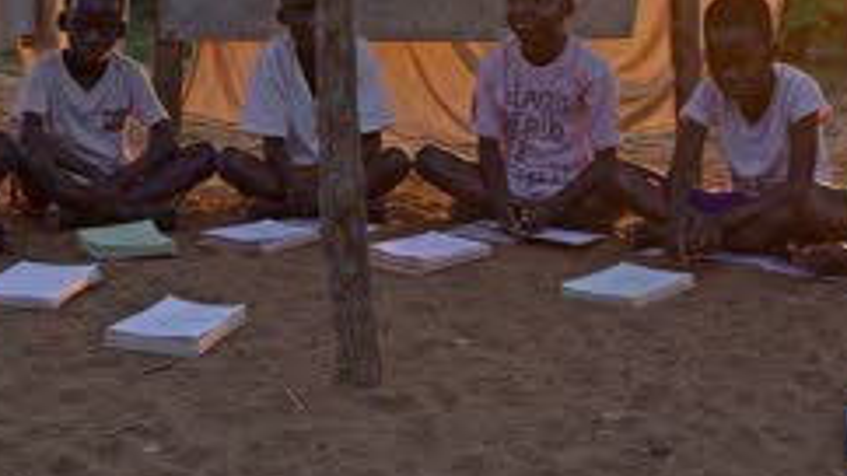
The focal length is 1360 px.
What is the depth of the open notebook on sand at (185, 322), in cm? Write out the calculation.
Endpoints: (105, 341), (247, 310)
Real span ≈ 35.9 cm
Apparent span = √((247 − 105)² + (341 − 310)²) = 145 px
Distance from the camera = focal length × real span / apparent span = 1360 × 35.9 / 145 = 336.7 cm
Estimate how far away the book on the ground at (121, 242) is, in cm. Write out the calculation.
Endpoints: (76, 244), (173, 238)
Real span ≈ 31.0 cm
Apparent span = √((173 − 76)² + (244 − 238)²) = 97 px
Distance from the camera = focal length × real span / apparent span = 1360 × 31.0 / 97 = 434.6 cm
